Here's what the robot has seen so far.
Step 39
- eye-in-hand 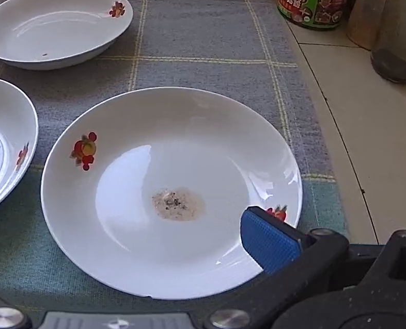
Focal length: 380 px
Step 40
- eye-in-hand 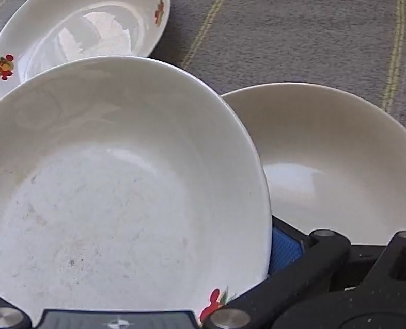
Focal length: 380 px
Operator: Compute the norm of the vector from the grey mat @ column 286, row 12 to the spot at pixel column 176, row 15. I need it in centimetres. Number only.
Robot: 9.2
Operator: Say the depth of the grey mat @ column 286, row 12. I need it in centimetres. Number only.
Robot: 26.4
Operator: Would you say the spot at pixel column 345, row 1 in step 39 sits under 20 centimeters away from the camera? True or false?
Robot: False.
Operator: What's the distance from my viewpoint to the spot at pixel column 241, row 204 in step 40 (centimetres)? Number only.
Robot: 12.9
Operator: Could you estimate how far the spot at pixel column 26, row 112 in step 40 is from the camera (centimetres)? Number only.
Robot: 17.2
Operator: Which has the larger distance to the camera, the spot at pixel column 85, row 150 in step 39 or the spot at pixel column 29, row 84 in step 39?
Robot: spot at pixel column 29, row 84 in step 39
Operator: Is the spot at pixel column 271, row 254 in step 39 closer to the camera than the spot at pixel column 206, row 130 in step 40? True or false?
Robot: True.
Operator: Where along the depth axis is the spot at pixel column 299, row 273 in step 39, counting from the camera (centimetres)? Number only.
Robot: 7.8
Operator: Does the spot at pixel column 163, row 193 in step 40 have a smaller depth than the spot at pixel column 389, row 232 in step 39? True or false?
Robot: True.
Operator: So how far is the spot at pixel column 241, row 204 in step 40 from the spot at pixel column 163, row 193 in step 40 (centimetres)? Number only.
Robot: 4.3
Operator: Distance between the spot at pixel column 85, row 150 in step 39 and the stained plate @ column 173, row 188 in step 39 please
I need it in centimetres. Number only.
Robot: 7.4
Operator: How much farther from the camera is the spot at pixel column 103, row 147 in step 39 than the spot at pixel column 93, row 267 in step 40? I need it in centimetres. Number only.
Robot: 14.6
